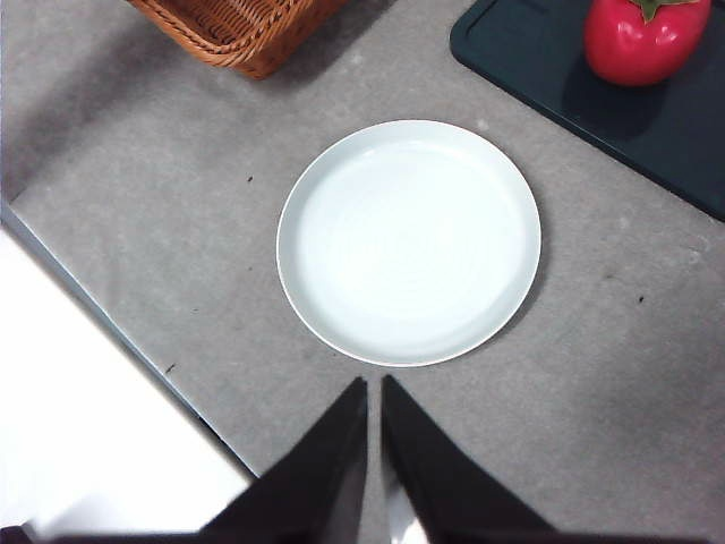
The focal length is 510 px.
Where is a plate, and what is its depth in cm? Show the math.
Location: (409, 232)
Edges: (276, 243), (539, 243)
Apparent size = 539 - 276 = 263 px
Physical size ≈ 18.5 cm
Distance from the camera = focal length · physical size / apparent size = 510 · 18.5 / 263 = 35.9 cm
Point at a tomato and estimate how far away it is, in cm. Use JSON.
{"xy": [638, 40], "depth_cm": 32.9}
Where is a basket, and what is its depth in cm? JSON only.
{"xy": [250, 36], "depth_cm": 37.8}
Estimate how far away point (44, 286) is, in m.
0.409
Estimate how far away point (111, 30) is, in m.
0.490
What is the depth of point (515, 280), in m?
0.344
